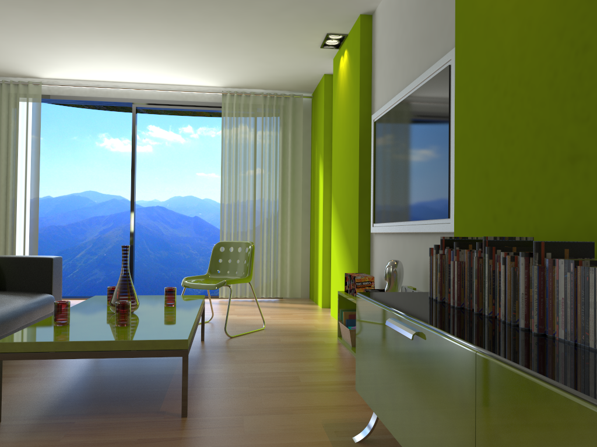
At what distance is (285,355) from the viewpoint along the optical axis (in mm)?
3504

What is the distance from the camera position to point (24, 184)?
241 inches

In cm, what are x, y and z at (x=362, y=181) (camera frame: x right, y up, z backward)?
(52, 34, -421)

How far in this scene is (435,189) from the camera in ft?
9.23

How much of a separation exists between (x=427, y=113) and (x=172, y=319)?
72.4 inches

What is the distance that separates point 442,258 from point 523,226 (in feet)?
1.01

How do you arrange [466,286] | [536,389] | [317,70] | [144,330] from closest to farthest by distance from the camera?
[536,389]
[466,286]
[144,330]
[317,70]

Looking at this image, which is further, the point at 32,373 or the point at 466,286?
the point at 32,373

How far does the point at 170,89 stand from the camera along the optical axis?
6329mm

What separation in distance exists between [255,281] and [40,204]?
285 inches

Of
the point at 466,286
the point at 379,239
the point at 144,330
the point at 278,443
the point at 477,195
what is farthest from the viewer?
the point at 379,239

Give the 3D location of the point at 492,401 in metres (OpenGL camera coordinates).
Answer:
(0.39, -0.36, -1.04)

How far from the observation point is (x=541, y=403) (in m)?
0.88

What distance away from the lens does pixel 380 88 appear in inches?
157

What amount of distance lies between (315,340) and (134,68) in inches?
145

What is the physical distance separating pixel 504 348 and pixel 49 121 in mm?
12278

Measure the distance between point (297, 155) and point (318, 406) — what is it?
4426 millimetres

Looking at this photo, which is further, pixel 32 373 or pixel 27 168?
pixel 27 168

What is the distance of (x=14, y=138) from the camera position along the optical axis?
20.1 feet

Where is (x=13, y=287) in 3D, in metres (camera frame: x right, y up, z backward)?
(-2.20, -0.49, -3.99)

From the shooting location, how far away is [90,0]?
4.05 metres

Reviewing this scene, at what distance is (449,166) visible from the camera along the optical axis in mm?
2656

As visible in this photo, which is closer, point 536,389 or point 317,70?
point 536,389
